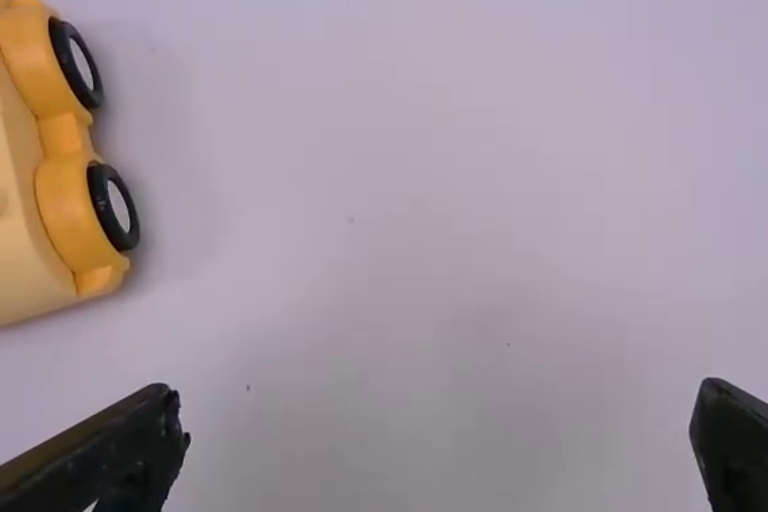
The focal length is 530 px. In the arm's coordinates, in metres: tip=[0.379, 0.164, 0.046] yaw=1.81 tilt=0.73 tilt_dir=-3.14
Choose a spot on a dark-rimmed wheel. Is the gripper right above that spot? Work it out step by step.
Dark-rimmed wheel: at (73, 56)
Where the gripper would land: (387, 387)
Gap right in the image ≈ -0.096 m
Gap up in the image ≈ 0.095 m
Image right, in the arm's axes = (cos(yaw), sin(yaw)) = (cos(1.81), sin(1.81)) = (-0.237, 0.972)
Image up, in the arm's axes = (-sin(yaw), cos(yaw)) = (-0.972, -0.237)
Move = gap right * image right + gap up * image up = -0.096 * (-0.237, 0.972) + 0.095 * (-0.972, -0.237) = (-0.070, -0.116) m
Goal = tip + move = (0.379, 0.164) + (-0.070, -0.116) = (0.309, 0.048) m
Length of the move = sqrt((-0.070)^2 + (-0.116)^2) = 0.135 m
Lined up (within 0.02 m)? 0.135 >= 0.02, so no
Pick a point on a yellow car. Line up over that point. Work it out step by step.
Yellow car: at (68, 208)
Where the gripper would land: (387, 387)
Gap right in the image ≈ -0.087 m
Gap up in the image ≈ 0.046 m
Image right, in the arm's axes = (cos(yaw), sin(yaw)) = (cos(1.81), sin(1.81)) = (-0.237, 0.972)
Image up, in the arm's axes = (-sin(yaw), cos(yaw)) = (-0.972, -0.237)
Move = gap right * image right + gap up * image up = -0.087 * (-0.237, 0.972) + 0.046 * (-0.972, -0.237) = (-0.024, -0.095) m
Goal = tip + move = (0.379, 0.164) + (-0.024, -0.095) = (0.355, 0.069) m
Length of the move = sqrt((-0.024)^2 + (-0.095)^2) = 0.098 m
Already lined up (within 0.02 m)? 0.098 >= 0.02, so no
